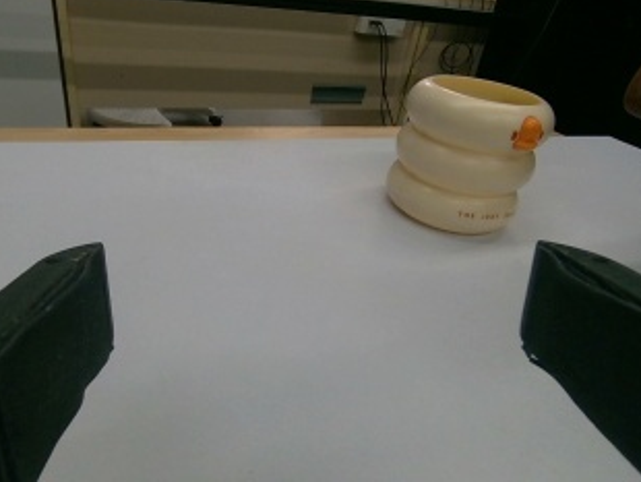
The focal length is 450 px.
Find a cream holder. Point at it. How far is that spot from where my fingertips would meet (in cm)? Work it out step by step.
Where the fingertips would meet: pixel (308, 259), depth ≈ 11.2 cm
Cream holder: pixel (480, 123), depth ≈ 29.2 cm
Forward = object depth − fingertip depth = 29.2 − 11.2 = 18.0 cm
Right of the fingertips ≈ 13.0 cm
Down from the fingertips ≈ -7.8 cm
Total distance = √(forward² + right² + down²) = √(18.0² + 13.0² + (-7.8)²) = 23.5 cm
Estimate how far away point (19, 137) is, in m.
0.446
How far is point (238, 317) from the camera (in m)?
0.235
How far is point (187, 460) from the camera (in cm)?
16.6
